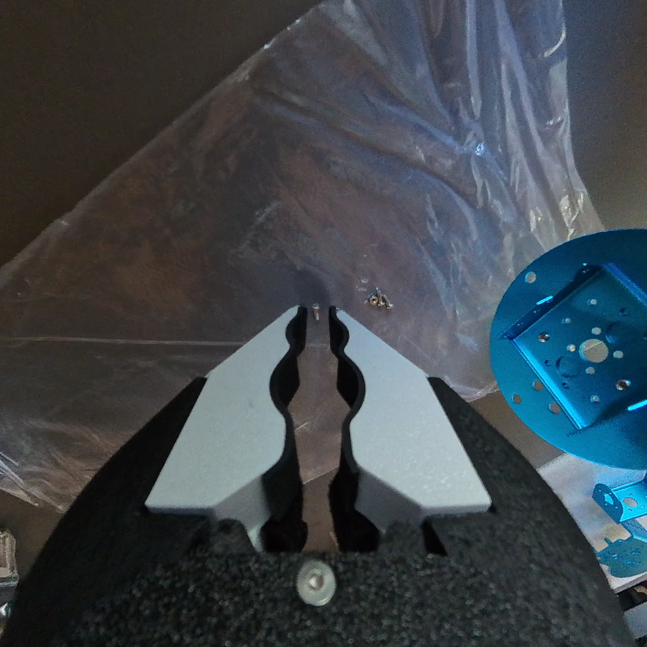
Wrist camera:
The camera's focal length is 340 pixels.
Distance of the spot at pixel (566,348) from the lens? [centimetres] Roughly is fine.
13 cm

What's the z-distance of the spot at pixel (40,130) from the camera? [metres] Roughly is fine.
0.11 m

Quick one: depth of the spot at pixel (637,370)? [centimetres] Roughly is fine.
11 cm

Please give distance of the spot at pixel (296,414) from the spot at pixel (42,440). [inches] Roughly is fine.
5 in

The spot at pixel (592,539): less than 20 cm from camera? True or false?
False

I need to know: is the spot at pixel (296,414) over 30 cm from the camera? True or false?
False

